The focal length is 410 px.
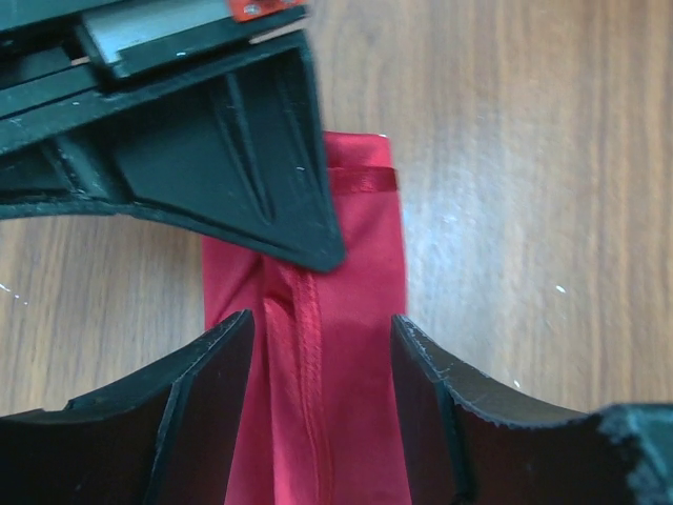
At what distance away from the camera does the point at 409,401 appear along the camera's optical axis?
0.11 m

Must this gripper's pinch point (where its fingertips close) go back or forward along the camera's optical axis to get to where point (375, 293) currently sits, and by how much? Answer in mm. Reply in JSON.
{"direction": "forward", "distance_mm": 23}

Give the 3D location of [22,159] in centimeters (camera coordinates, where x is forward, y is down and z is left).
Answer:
(8.7, -2.1, 6.9)

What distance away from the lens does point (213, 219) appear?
116 millimetres

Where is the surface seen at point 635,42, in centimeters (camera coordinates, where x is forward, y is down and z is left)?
(20.8, -10.9, -15.0)

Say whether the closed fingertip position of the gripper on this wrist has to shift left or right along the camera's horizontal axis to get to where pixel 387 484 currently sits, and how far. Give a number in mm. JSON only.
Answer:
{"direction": "right", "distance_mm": 26}

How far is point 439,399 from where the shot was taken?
0.264 feet

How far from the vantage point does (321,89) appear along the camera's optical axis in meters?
0.20

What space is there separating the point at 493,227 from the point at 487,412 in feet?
0.47

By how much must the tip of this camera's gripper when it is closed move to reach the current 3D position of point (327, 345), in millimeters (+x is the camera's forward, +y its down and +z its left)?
(13, 11, -2)

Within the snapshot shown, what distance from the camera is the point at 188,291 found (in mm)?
189

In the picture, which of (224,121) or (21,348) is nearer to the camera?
(224,121)

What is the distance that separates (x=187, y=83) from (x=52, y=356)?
159 mm

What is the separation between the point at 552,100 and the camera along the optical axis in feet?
0.67

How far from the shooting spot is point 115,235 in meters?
0.19

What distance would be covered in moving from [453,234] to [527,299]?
0.05 m

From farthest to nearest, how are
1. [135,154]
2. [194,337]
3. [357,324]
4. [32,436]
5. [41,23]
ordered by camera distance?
[194,337], [357,324], [135,154], [41,23], [32,436]

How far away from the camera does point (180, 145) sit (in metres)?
0.10

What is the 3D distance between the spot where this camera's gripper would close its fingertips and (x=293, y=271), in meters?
0.02

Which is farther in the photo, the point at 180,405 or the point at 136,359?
the point at 136,359

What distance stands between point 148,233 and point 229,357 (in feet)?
0.34

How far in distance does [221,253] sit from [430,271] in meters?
0.10

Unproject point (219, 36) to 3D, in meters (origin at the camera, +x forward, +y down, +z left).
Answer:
(0.090, -0.048, 0.027)

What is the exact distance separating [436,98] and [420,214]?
0.194 ft

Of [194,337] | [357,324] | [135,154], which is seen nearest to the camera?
[135,154]

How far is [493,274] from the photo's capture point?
0.19 meters
